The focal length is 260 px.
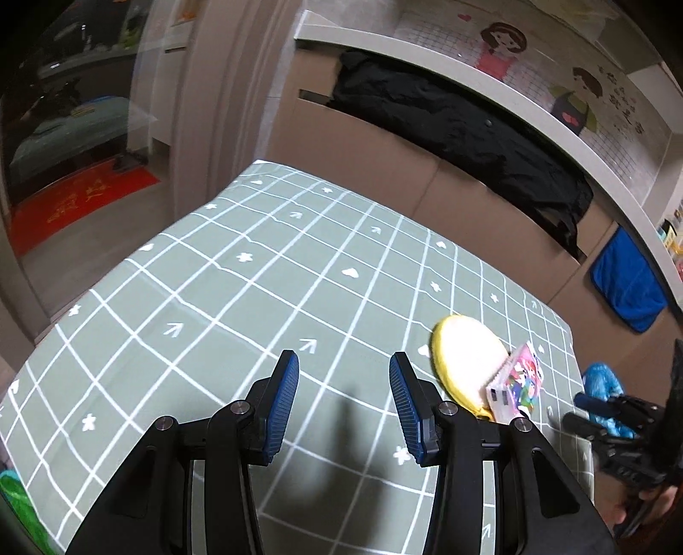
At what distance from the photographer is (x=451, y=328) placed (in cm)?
23.4

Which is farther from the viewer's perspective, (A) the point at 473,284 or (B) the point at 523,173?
(B) the point at 523,173

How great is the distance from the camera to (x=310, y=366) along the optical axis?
18.2 cm

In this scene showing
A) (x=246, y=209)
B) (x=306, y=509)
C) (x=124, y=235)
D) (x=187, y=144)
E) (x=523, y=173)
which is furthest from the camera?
(x=124, y=235)

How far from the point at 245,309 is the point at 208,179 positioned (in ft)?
2.11

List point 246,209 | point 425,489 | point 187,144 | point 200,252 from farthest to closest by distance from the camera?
point 187,144 > point 246,209 > point 200,252 > point 425,489

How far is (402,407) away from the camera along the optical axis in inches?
3.69

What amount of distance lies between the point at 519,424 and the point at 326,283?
0.20m

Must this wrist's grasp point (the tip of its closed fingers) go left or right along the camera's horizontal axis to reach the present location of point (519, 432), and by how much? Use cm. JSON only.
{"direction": "right", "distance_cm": 5.5}

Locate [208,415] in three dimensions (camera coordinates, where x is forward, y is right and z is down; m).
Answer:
(0.132, -0.082, 0.078)

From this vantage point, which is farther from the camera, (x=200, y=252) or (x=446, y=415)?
(x=200, y=252)

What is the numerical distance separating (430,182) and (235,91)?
1.846 ft

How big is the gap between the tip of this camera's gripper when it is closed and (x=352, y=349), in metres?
0.07

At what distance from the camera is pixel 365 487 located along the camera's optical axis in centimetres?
13.0

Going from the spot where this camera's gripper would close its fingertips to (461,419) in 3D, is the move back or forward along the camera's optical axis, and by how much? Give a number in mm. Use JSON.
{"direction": "back", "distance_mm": 62}

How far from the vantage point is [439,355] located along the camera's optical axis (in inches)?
8.33

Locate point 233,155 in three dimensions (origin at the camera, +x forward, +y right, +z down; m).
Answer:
(0.641, -0.313, -0.382)

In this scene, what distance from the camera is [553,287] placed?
20.31 inches

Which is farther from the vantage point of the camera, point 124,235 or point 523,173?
point 124,235

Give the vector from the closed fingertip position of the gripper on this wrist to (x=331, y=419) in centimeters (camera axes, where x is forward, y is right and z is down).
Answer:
(2.8, -0.7, 5.2)

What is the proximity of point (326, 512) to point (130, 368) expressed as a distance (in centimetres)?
15.5

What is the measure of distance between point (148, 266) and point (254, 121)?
61.9 centimetres

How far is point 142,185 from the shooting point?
1.05 meters

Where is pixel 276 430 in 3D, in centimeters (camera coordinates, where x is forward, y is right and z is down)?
(7.5, -2.2, 4.7)

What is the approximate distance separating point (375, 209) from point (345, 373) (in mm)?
267

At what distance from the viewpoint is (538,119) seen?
342 millimetres

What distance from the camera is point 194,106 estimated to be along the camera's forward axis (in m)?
0.44
